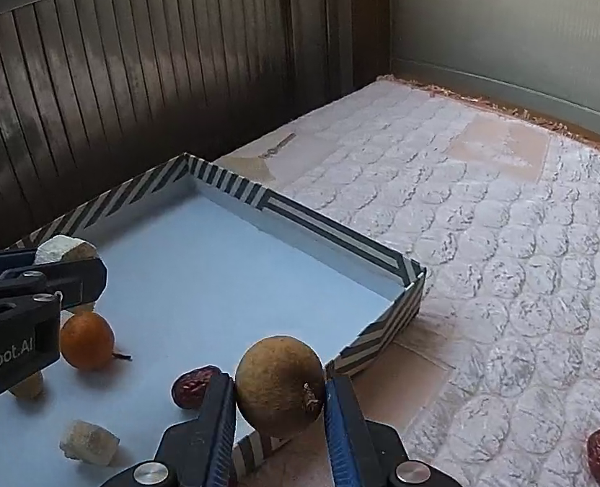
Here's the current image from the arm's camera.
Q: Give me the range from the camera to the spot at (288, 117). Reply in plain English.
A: The depth at the spot at (288, 117) is 693 millimeters.
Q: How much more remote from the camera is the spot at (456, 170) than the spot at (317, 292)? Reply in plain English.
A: The difference in camera distance, the spot at (456, 170) minus the spot at (317, 292), is 125 millimeters.
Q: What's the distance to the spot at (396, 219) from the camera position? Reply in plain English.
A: From the viewpoint of this photo, the spot at (396, 219) is 338 millimeters away.
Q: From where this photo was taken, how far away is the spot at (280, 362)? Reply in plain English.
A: Seen from the camera, the spot at (280, 362) lies at a depth of 114 millimeters.
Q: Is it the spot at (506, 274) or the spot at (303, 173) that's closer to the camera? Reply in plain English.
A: Between the spot at (506, 274) and the spot at (303, 173), the lens is nearest to the spot at (506, 274).
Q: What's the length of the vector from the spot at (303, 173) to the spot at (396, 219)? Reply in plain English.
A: Between the spot at (303, 173) and the spot at (396, 219), the distance is 102 millimeters.
